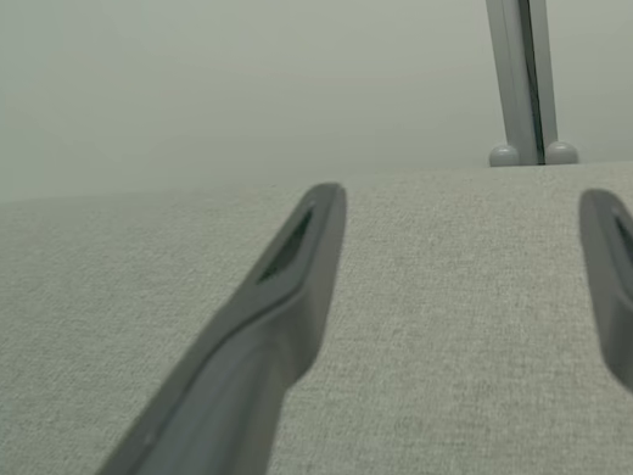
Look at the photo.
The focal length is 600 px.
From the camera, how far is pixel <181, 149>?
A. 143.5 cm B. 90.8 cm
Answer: B.
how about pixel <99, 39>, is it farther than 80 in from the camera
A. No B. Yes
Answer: A.
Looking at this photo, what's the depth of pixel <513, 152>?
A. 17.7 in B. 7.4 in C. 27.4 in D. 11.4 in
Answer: C.
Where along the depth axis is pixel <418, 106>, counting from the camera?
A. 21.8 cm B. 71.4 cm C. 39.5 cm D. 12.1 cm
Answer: B.
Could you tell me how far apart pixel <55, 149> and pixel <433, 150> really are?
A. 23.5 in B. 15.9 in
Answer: A.
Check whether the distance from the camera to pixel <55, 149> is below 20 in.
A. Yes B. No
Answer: B.
